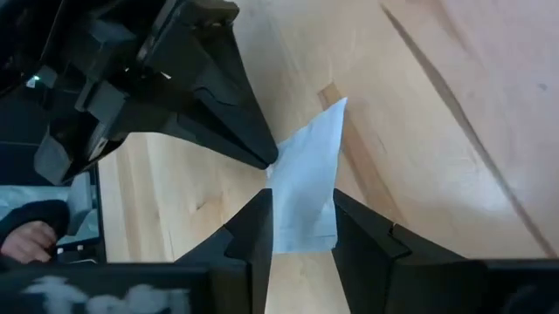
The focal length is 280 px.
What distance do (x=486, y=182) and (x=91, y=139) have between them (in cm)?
17.9

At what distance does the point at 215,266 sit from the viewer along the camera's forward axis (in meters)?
0.037

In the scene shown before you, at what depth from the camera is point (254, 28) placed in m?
0.175

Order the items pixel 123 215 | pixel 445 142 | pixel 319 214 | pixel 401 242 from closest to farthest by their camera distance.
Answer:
pixel 401 242, pixel 445 142, pixel 319 214, pixel 123 215

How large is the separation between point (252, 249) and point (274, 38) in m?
0.132

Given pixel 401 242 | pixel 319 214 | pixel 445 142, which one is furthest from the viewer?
pixel 319 214

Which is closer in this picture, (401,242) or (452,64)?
(401,242)

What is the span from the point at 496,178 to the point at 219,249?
3.41 inches

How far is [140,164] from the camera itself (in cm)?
27.7

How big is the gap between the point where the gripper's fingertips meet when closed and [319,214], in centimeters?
1.8

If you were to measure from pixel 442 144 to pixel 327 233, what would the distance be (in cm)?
5.7

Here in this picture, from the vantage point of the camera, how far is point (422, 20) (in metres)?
0.107

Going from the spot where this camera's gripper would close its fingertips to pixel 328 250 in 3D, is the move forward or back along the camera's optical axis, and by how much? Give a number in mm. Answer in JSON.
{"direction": "forward", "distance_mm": 18}

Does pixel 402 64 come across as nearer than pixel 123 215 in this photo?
Yes

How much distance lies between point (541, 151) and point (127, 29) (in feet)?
0.491

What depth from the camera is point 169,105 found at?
13.3cm

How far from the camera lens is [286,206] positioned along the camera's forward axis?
0.451 feet

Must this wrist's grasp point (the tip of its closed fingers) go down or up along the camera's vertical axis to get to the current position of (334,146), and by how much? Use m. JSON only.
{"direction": "up", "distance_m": 0.023}

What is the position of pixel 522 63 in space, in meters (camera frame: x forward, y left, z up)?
(0.086, -0.075, 0.028)

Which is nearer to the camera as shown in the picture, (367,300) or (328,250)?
(367,300)

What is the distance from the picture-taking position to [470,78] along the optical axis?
95 mm

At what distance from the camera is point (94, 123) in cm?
14.9

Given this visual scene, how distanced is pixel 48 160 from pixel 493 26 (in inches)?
7.76

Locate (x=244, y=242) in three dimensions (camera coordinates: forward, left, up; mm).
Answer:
(66, 8, -20)

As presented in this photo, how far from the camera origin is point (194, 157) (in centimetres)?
21.1

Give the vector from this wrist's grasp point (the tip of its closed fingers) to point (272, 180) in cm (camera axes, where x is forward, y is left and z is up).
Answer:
(4.3, 1.4, 0.6)

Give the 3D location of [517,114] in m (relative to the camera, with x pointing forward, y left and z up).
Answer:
(0.086, -0.073, 0.013)
